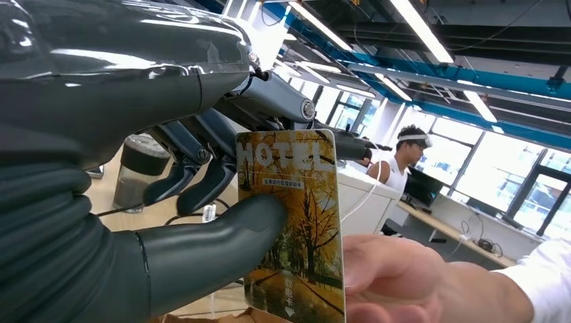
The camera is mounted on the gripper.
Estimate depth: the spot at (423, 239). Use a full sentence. From where the picture was taken, the spot at (423, 239) is about 240.8 centimetres away.
